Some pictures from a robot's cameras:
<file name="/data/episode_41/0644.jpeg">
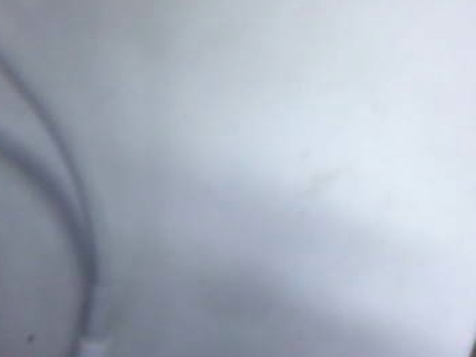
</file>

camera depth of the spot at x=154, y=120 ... 122 mm
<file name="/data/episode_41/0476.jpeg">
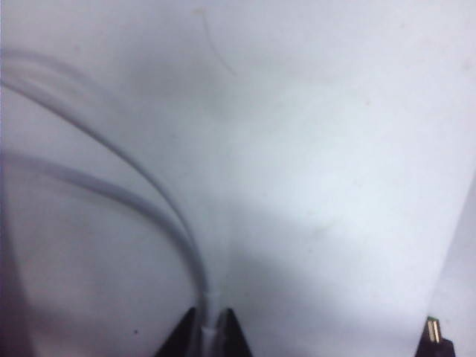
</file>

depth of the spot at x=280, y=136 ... 102 mm
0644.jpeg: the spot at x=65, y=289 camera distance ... 124 mm
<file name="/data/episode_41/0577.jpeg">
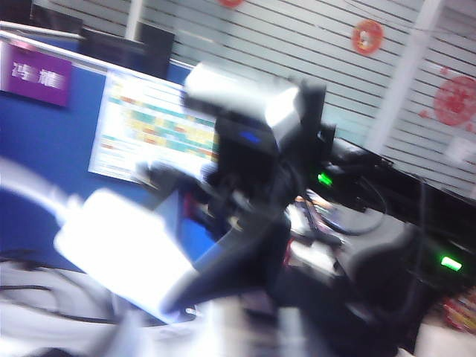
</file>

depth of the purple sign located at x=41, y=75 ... 566 mm
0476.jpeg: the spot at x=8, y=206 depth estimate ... 113 mm
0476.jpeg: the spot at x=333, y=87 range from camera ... 99 mm
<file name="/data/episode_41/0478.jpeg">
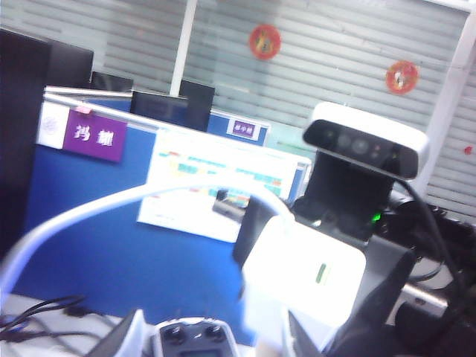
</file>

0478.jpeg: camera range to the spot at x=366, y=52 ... 1503 mm
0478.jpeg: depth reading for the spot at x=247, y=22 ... 1516 mm
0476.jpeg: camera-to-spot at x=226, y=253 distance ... 104 mm
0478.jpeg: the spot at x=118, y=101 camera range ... 866 mm
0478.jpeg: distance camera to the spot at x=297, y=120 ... 1596 mm
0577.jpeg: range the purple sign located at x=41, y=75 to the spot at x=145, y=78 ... 167 mm
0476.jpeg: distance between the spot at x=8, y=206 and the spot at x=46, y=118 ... 32 mm
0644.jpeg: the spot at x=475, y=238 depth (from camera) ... 118 mm
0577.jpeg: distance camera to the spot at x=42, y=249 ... 674 mm
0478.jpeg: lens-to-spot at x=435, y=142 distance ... 1569 mm
